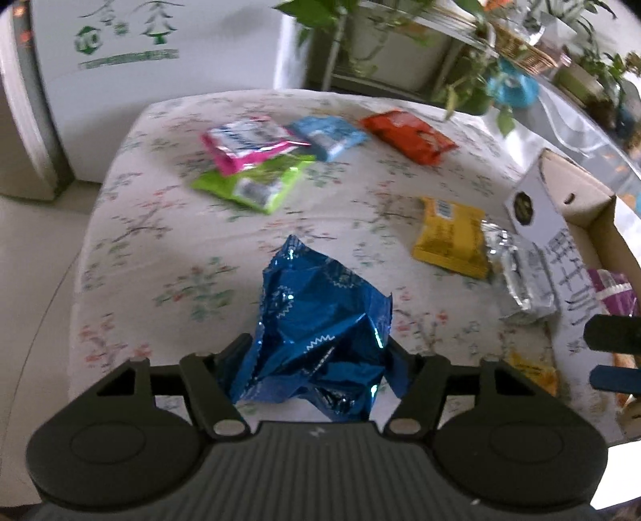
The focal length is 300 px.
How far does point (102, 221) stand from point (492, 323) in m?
0.316

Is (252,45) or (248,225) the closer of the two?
(248,225)

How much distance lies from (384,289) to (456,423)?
0.476ft

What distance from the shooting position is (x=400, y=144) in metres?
0.300

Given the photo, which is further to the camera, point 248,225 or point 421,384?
point 248,225

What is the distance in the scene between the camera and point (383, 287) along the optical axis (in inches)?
7.86

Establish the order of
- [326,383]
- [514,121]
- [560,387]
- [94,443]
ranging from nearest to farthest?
[94,443] < [326,383] < [560,387] < [514,121]

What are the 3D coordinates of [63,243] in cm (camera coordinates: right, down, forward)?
(-54.9, -5.7, 47.2)

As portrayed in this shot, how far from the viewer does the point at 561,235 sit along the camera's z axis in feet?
0.654

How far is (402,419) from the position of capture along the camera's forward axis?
6.1cm

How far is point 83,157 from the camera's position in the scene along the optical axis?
1.559 ft

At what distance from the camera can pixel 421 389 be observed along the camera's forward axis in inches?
2.89

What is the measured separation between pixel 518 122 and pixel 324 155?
0.449 metres

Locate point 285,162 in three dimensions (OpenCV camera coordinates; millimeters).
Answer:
(-26, -87, 233)

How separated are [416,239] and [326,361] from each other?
0.157 meters

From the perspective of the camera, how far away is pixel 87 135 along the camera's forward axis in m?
0.425

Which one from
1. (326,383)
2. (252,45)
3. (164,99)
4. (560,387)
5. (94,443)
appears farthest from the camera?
(164,99)

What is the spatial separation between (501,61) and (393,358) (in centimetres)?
53.3

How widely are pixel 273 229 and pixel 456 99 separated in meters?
0.348

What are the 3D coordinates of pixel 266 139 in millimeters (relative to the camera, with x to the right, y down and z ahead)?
(-42, -108, 230)

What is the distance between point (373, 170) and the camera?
277mm

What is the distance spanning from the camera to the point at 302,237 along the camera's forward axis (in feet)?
0.689

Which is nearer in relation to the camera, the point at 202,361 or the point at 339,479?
the point at 339,479
